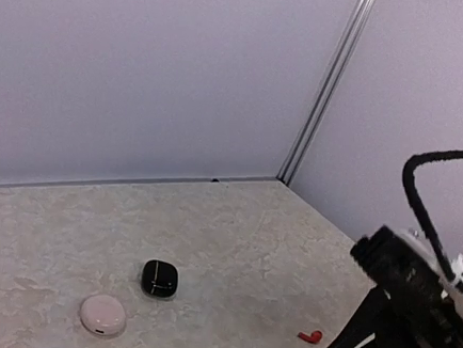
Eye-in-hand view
I'd like to know the width of the small black case at pixel (x=159, y=275). Measure in cm. Reply in plain English. Answer: 4.5 cm
What's the distance from my viewpoint to the small black case at pixel (x=159, y=275)? Measure in cm. Reply in plain English. Answer: 44.8 cm from the camera.
